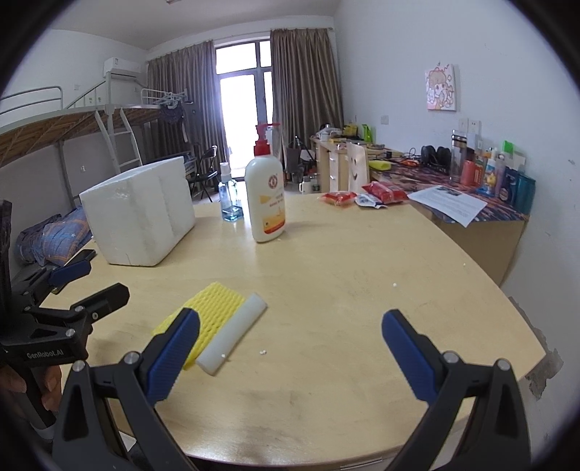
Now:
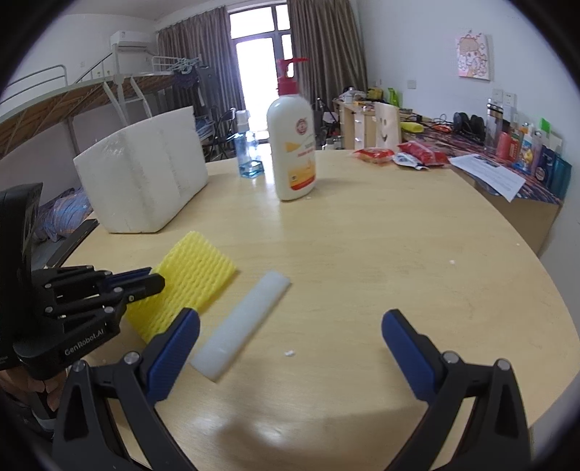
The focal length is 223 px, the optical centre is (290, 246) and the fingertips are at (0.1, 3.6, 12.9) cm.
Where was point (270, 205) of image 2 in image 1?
[248, 247]
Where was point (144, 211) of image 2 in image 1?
[146, 248]
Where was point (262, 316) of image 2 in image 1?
[246, 328]
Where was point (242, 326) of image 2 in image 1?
[231, 334]
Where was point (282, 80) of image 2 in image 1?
[258, 143]
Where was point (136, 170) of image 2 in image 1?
[140, 214]
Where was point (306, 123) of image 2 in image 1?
[277, 179]
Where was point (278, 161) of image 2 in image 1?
[254, 210]
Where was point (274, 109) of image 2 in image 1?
[251, 167]
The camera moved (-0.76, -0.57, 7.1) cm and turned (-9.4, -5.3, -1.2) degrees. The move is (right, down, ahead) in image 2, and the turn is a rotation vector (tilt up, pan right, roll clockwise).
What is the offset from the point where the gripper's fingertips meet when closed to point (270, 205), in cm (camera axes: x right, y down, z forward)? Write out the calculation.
Same point in image 1: (248, 247)
Lens distortion: small
Corrected for the turn = (248, 247) rotated by (9.4, 5.3, 1.2) degrees = (269, 210)
Parallax in y = 210 - 205 = 5 px, too small to triangulate
Estimated depth ~ 30.8 cm
Right of the camera = (x - centre x) * depth / focal length = (270 - 290) * 30.8 / 223 = -2.8 cm
Down from the camera = (y - centre y) * depth / focal length = (205 - 246) * 30.8 / 223 = -5.7 cm
Offset = (right, down, depth) - fingertips = (-2.8, -5.7, 30.8) - (0.1, 3.6, 12.9) = (-2.9, -9.3, 17.9) cm
Between the fingers? no
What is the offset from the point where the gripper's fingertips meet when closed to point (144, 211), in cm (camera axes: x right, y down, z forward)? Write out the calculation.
Same point in image 1: (146, 248)
Lens distortion: too large to triangulate
Estimated depth ~ 26.0 cm
Right of the camera ~ -20.3 cm
Down from the camera ~ -5.0 cm
Offset = (right, down, depth) - fingertips = (-20.3, -5.0, 26.0) - (0.1, 3.6, 12.9) = (-20.4, -8.6, 13.1) cm
Between the fingers? no
